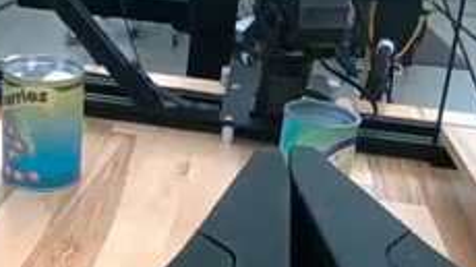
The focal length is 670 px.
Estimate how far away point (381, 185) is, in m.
0.643
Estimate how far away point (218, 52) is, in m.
1.176
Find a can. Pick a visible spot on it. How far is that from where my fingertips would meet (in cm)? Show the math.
Where the fingertips would meet: pixel (279, 179), depth ~ 10.9 cm
Can: pixel (40, 75), depth ~ 55.0 cm
Ahead = object depth - fingertip depth = 55.0 - 10.9 = 44.1 cm
Right of the fingertips ~ -15.5 cm
Down from the fingertips ~ -1.0 cm
Straight-line distance = sqrt(ahead**2 + right**2 + down**2) = sqrt(44.1**2 + (-15.5)**2 + (-1.0)**2) = 46.8 cm
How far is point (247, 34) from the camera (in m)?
0.782
